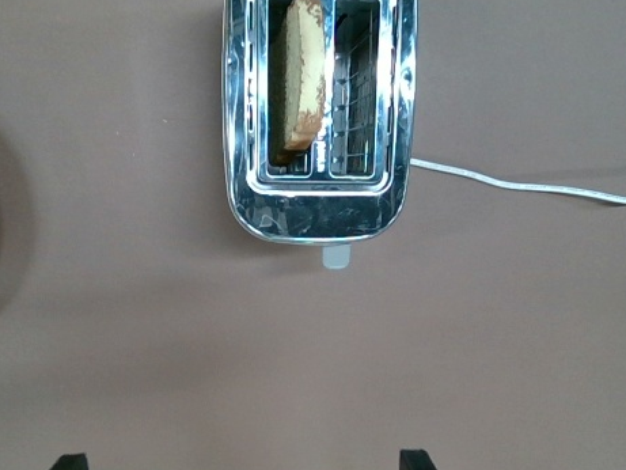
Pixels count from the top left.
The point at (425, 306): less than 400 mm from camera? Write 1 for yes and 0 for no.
0

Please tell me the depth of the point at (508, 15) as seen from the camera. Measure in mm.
620 mm

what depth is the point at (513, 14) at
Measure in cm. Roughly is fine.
62 cm

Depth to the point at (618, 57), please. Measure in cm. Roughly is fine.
64 cm

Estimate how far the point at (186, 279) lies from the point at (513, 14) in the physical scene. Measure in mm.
478 mm

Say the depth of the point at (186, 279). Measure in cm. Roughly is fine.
60 cm

